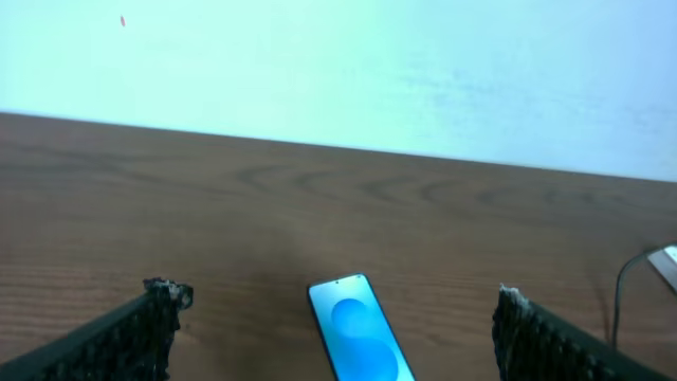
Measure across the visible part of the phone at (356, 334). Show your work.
Physical size ≈ 7.3 cm
Endpoints: (325, 346), (388, 323)
Apparent size = √((388 - 325)² + (346 - 323)²) = 67 px
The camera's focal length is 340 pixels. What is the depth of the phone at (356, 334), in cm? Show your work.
Distance from the camera = focal length · physical size / apparent size = 340 · 7.3 / 67 = 37.0 cm
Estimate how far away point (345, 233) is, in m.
0.475
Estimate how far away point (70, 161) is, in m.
0.483
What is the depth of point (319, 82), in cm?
53.7
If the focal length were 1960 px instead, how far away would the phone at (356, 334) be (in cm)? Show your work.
Distance from the camera = focal length · physical size / apparent size = 1960 · 7.3 / 67 = 213.6 cm
